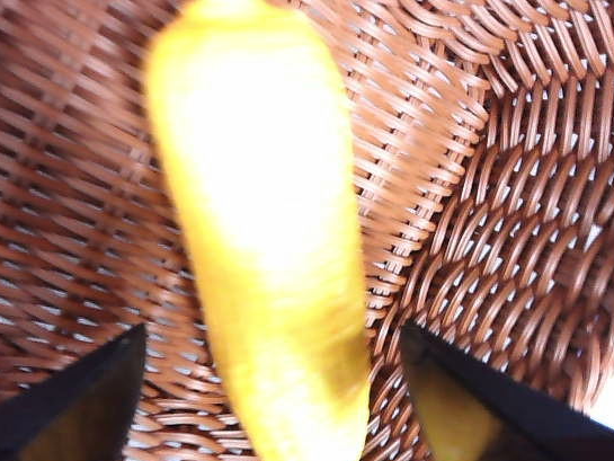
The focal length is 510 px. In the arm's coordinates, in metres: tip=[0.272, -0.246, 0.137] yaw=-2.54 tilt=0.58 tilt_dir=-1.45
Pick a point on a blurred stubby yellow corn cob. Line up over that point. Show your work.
Blurred stubby yellow corn cob: pixel (267, 245)
Spot straight below the gripper: (265, 337)
Offset right in the picture ≈ -0.002 m
Offset up in the picture ≈ 0.025 m
Picture right, in the arm's axes = (cos(yaw), sin(yaw)) = (cos(-2.54), sin(-2.54)) = (-0.824, -0.566)
Picture up, in the arm's axes = (-sin(yaw), cos(yaw)) = (0.566, -0.824)
Move = offset right × picture right + offset up × picture up = -0.002 × (-0.824, -0.566) + 0.025 × (0.566, -0.824) = (0.016, -0.019) m
Goal = tip + move = (0.272, -0.246) + (0.016, -0.019) = (0.288, -0.265) m
Length of the move = √(0.016² + (-0.019)²) = 0.025 m
Already lined up (within 0.02 m)? 0.025 ≥ 0.02, so no
